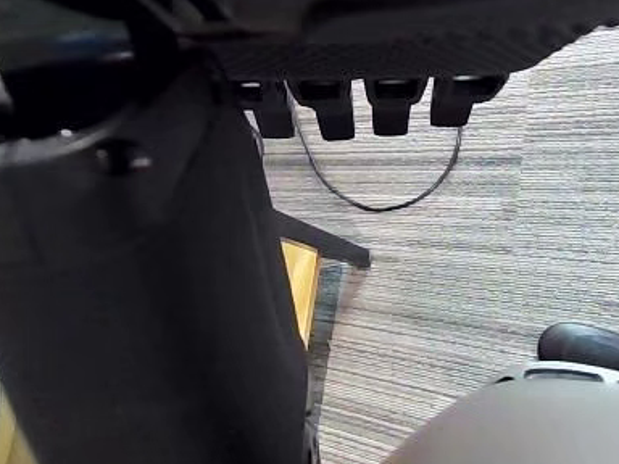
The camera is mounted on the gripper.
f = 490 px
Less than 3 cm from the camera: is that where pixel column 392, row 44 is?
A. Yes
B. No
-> B. No
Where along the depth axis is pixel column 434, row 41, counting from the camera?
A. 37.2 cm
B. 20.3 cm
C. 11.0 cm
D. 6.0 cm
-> D. 6.0 cm
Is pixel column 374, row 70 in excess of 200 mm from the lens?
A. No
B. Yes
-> A. No
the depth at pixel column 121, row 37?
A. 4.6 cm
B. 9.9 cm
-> A. 4.6 cm
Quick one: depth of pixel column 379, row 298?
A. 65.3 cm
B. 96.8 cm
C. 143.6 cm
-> A. 65.3 cm
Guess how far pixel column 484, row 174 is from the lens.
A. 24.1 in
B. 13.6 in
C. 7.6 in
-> A. 24.1 in
